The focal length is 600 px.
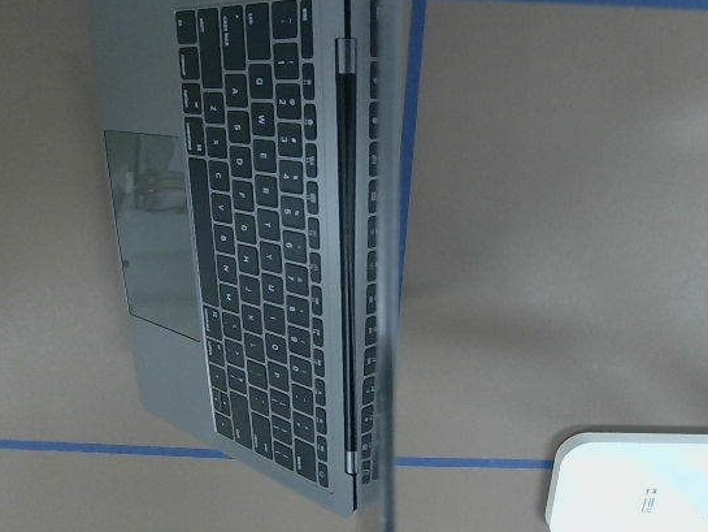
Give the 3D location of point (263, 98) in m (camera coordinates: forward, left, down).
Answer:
(0.309, 0.047, -0.086)

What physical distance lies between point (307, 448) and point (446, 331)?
17.0cm

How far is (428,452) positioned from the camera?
525 mm

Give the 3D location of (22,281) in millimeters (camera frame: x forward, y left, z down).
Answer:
(472, 264, 12)

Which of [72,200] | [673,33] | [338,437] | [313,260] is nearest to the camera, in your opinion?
[313,260]

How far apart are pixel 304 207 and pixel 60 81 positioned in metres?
0.235

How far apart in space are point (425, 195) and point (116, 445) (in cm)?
34.4

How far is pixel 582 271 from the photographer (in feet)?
1.547

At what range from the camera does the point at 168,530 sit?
0.554m

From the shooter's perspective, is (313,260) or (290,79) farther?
(313,260)

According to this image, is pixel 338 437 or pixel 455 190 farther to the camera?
pixel 455 190

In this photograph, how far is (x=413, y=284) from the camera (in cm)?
47.2

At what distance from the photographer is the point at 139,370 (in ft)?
1.509

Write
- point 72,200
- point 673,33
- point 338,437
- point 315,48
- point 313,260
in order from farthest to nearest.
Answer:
point 72,200 > point 673,33 > point 338,437 > point 313,260 > point 315,48

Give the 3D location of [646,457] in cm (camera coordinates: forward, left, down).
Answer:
(51.0, -24.4, 16.0)

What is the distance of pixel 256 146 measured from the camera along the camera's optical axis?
32.1 cm

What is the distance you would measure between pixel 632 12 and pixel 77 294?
17.96 inches

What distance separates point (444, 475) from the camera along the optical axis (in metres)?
0.534

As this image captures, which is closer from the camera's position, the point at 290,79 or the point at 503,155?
the point at 290,79

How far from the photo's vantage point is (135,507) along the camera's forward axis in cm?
54.6

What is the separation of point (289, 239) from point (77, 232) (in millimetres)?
222

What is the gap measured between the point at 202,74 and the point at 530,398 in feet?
1.189

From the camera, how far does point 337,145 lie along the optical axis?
293mm
